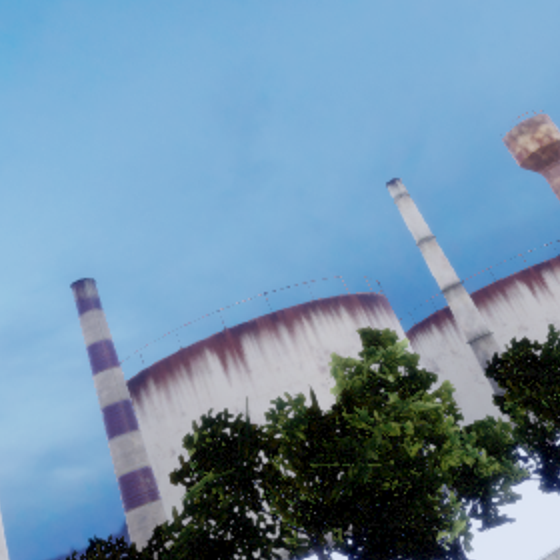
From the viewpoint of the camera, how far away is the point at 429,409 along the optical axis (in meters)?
22.3

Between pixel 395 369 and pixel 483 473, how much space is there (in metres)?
4.15

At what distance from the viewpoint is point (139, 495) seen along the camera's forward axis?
71.3 meters

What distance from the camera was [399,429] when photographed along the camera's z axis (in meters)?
15.9

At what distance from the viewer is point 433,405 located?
22052 mm

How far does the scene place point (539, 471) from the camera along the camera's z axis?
86.2 ft

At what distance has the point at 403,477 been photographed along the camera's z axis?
16163 mm

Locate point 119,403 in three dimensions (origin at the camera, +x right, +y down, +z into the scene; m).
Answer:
(-18.89, 13.62, 74.52)

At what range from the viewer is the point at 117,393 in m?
74.9

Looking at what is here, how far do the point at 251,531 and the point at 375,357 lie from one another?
9753 millimetres

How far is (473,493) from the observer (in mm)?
23264

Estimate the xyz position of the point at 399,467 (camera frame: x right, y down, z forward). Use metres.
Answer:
(2.85, 4.56, 17.47)

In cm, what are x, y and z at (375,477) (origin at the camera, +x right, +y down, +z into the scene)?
(211, 451, 1635)

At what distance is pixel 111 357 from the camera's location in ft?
251

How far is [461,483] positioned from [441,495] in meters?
1.63
